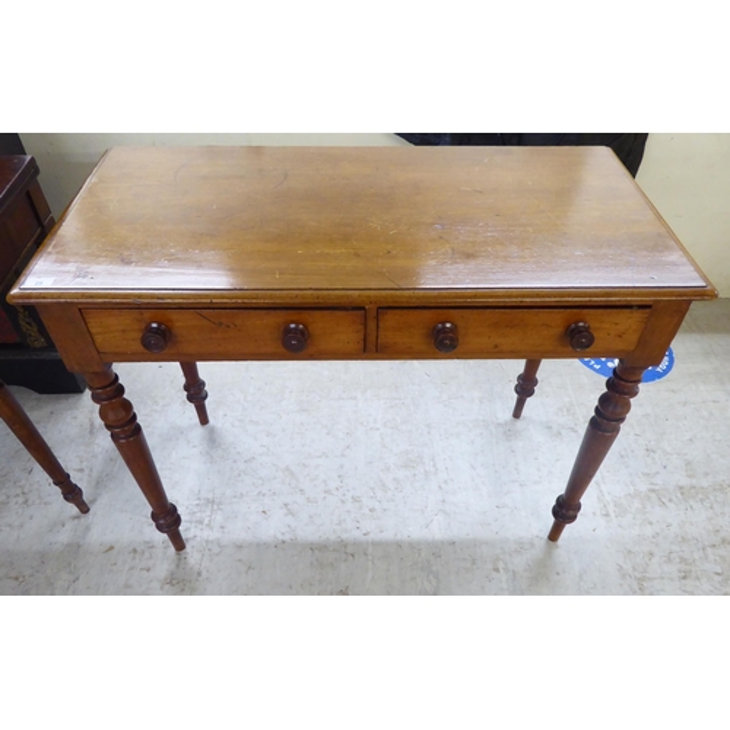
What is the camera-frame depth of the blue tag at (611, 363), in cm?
213.7
